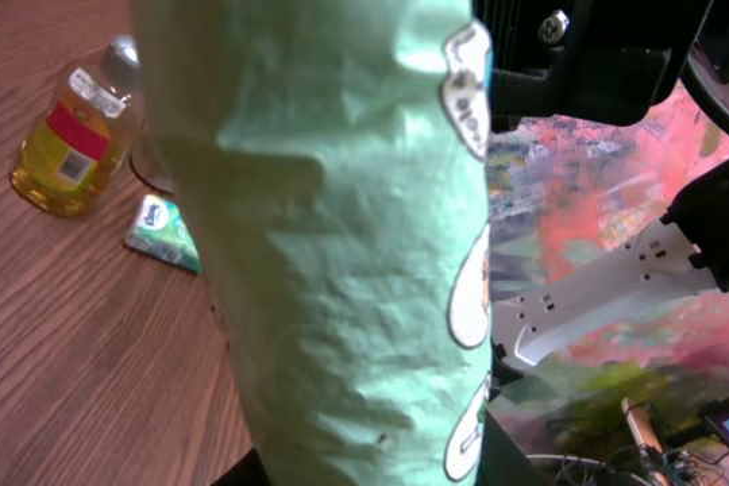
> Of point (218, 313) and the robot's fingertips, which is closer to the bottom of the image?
The robot's fingertips
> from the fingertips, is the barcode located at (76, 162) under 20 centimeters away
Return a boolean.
False
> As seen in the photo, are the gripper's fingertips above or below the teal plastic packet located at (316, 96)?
Below
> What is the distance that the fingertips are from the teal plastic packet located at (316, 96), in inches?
2.7 inches
